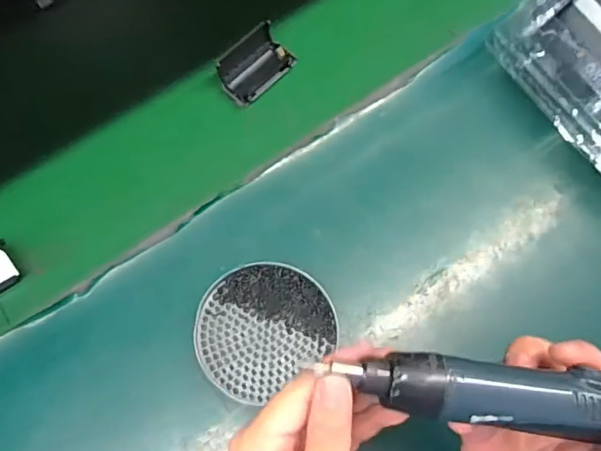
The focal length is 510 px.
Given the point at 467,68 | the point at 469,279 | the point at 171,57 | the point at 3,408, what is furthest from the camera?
the point at 171,57

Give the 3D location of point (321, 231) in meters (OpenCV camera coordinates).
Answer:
(0.017, 0.007, 0.442)

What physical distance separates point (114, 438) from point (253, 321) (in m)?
0.149

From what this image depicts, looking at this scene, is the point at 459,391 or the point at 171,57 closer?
the point at 459,391

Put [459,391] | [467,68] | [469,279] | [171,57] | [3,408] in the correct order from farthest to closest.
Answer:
[171,57] → [467,68] → [469,279] → [3,408] → [459,391]

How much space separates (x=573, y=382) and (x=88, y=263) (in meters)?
0.404

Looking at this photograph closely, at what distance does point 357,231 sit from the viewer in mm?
443

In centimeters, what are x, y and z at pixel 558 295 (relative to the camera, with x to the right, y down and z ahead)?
(21.5, 6.1, 44.2)

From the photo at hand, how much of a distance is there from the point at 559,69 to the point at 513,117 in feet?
0.168

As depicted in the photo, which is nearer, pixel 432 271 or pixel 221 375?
pixel 221 375

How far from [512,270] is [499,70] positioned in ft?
0.597

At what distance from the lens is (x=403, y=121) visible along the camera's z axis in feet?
1.570

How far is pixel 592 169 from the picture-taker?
467mm

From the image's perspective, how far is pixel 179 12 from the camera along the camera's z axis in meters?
0.636

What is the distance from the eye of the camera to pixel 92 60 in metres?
0.594

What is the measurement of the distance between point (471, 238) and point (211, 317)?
236mm

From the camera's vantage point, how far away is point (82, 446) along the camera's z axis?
0.387 meters

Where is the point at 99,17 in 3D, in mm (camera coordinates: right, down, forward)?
(-227, -230, 586)

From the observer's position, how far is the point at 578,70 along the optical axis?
1.461 feet

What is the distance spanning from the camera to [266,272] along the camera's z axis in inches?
16.59

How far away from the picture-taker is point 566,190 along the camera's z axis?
0.471 m

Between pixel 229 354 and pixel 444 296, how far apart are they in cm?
19.0

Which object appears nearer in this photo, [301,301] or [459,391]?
[459,391]
